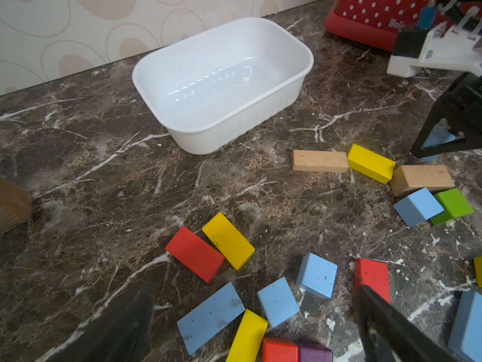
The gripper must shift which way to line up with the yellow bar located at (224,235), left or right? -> Going by the photo, left.
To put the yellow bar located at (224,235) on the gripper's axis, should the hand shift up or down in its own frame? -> The gripper should go down.
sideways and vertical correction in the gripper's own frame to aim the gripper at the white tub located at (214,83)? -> The gripper should go 6.8 cm left and 6.9 cm up.
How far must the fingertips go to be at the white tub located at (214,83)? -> About 33.8 cm straight-line.
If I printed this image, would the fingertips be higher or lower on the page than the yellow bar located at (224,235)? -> In the image, the fingertips appear lower than the yellow bar located at (224,235).
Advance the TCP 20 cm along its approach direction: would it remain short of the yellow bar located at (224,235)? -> No.
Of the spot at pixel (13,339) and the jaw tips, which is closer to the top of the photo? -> The jaw tips are closer to the top edge than the spot at pixel (13,339).
